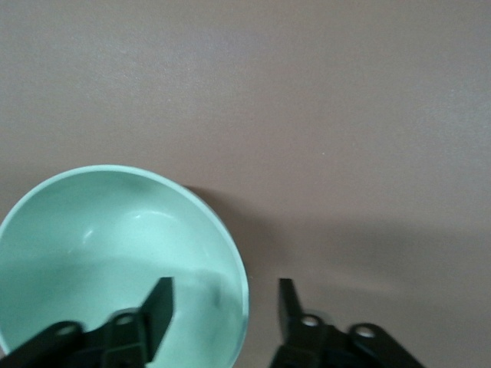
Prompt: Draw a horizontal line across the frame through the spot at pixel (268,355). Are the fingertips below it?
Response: no

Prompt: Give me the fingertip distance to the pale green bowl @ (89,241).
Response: approx 3.7 inches

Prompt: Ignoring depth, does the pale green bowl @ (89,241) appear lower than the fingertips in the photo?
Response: no

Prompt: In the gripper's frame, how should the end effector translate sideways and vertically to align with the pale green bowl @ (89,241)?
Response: left: 3.5 inches, then up: 0.9 inches

